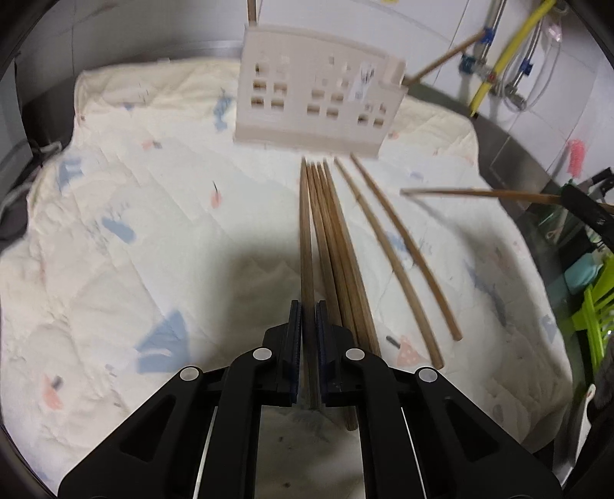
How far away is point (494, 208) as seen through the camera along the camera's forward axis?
322mm

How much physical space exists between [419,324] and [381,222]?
10.3 centimetres

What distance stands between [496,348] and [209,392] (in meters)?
0.24

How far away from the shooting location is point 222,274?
156 millimetres

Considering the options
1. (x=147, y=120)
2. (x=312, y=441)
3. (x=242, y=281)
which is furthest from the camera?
(x=147, y=120)

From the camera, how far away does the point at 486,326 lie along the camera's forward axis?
174mm

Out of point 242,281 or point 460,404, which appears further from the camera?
point 242,281

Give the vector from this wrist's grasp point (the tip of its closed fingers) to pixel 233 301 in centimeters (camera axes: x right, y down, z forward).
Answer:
(-4.9, 0.0, 1.6)

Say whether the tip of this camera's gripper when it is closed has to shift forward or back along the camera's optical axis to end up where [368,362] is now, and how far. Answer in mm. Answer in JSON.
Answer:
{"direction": "back", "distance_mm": 58}

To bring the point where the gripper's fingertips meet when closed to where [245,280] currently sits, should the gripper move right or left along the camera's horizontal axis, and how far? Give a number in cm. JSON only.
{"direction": "left", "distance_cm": 4.4}

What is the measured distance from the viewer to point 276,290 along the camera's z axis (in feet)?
0.52

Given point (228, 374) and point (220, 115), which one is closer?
point (228, 374)

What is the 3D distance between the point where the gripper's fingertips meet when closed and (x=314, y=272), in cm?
4.3

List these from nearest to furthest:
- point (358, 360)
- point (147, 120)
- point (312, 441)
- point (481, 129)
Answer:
point (358, 360) < point (312, 441) < point (147, 120) < point (481, 129)

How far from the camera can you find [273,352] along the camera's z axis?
78mm

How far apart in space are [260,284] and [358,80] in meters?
0.22

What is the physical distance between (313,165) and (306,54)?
0.403 feet

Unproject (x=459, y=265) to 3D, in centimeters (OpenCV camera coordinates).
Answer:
(15.8, 1.8, 21.3)

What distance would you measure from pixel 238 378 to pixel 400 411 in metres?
0.05

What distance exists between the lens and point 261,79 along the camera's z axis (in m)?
0.19

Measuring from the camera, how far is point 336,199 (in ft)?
0.72

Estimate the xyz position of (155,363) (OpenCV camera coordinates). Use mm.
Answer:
(-93, 70, 109)

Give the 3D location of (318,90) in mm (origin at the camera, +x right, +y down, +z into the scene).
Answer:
(9, -165, 208)

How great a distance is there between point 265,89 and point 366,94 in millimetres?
109

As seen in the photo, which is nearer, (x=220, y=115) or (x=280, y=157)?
(x=280, y=157)

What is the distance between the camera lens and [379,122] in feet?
0.83

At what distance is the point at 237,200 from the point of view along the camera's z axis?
199mm
